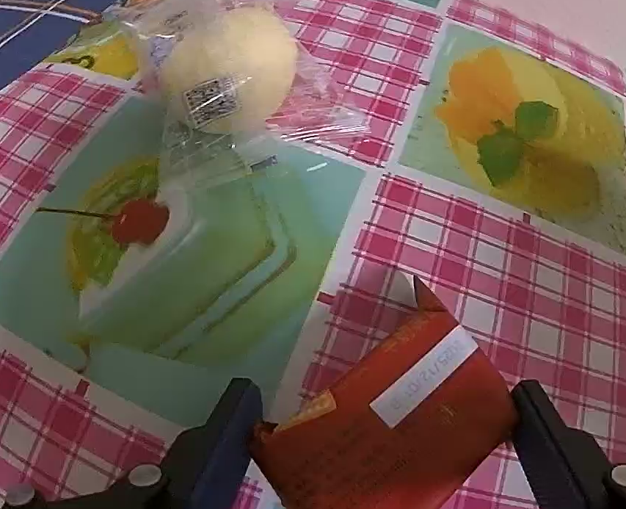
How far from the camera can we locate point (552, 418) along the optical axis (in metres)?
0.085

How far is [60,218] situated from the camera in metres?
0.151

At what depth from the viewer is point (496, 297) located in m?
0.151

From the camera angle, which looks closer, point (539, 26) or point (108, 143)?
point (108, 143)

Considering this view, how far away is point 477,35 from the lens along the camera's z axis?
22.5 cm

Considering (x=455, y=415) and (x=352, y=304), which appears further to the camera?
(x=352, y=304)

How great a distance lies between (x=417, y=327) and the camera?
11.2 centimetres

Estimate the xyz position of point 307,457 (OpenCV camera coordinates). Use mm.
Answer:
(-2, 45, 94)

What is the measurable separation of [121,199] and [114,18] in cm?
14.4

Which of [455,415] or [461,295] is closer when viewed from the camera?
[455,415]

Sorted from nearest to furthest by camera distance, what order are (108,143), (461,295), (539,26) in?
(461,295) < (108,143) < (539,26)

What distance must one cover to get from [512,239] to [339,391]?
0.101m

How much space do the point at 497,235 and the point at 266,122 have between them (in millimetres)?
100

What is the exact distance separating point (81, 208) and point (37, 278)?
1.24 inches

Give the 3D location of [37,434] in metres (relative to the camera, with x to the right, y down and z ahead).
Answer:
(-0.087, 0.053, 0.111)

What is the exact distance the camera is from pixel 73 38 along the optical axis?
213 mm

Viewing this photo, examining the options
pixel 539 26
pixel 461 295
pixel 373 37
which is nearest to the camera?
pixel 461 295

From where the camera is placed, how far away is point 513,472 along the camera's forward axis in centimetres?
11.8

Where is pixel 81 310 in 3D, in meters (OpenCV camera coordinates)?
(-0.077, 0.017, 0.134)

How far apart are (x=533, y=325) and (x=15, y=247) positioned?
0.632 feet

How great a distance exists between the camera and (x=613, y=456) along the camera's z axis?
0.120 m

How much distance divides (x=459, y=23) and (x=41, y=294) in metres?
0.248

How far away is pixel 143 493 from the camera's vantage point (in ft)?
0.229
